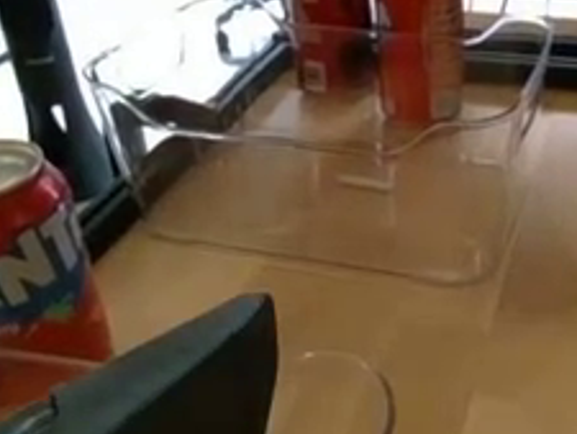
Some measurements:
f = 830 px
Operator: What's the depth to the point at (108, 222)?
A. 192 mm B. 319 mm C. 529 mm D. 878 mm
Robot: C
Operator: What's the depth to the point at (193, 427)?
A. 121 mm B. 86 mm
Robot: B
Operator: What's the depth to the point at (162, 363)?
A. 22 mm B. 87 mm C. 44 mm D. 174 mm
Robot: B
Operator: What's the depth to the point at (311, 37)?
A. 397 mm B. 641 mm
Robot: B
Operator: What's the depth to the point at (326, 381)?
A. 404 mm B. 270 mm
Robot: A
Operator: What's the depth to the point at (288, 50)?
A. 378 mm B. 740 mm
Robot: B
